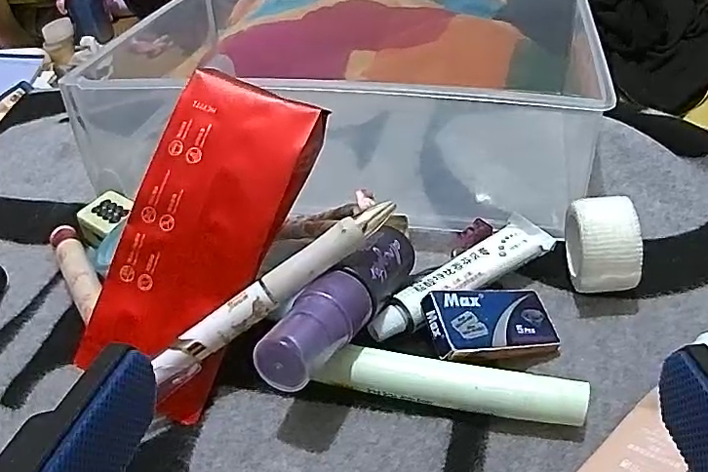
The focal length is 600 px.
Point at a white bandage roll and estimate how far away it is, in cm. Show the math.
Position in the image: (603, 242)
Endpoints: (599, 196), (608, 292)
Apparent span = sqrt((608 - 599)^2 + (292 - 196)^2) = 96 px
Real span: about 3.8 cm
Distance = focal length * real span / apparent span = 600 * 3.8 / 96 = 23.8 cm
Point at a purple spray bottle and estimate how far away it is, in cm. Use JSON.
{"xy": [334, 316], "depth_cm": 18.8}
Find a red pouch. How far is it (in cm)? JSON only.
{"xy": [201, 218], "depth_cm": 20.9}
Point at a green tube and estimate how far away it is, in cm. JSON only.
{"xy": [465, 384], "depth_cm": 19.0}
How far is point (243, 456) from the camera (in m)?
0.181
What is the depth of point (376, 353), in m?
0.200
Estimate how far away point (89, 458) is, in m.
0.077
